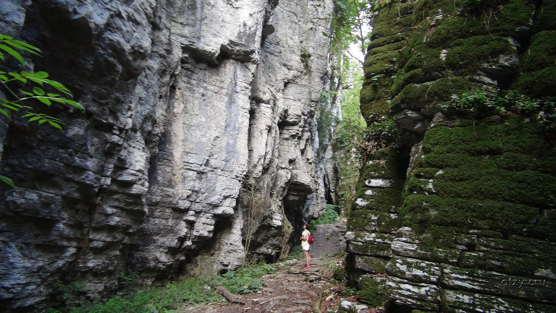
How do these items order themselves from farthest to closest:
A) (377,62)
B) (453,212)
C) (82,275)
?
(377,62)
(82,275)
(453,212)

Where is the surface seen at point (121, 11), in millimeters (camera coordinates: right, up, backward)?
(-3260, 3016, -6086)

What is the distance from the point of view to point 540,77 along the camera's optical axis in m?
4.38

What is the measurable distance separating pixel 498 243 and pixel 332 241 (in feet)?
42.7

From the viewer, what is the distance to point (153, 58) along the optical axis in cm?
846

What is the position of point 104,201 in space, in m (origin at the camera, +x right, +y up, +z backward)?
(-4.05, -1.04, -6.81)

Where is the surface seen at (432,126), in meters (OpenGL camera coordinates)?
(2.76, 0.53, -5.23)

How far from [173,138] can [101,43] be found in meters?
3.96

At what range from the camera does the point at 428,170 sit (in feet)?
16.0

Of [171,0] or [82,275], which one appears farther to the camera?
[171,0]

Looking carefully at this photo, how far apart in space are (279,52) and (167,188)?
9.13 meters

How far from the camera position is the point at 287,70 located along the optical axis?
14.9m

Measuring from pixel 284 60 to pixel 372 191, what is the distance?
10.1 metres

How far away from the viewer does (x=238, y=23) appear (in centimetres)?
1095

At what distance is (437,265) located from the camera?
4152 millimetres

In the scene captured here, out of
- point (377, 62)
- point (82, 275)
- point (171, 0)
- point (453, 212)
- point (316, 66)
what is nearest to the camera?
point (453, 212)

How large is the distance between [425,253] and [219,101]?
8.23 meters

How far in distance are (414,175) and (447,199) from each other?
707mm

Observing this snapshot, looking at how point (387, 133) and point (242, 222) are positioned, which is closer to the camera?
point (387, 133)

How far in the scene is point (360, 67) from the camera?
1895 centimetres

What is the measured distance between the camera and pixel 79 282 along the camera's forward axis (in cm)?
645

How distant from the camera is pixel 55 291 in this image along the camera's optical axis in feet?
19.2

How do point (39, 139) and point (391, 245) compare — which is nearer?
point (391, 245)
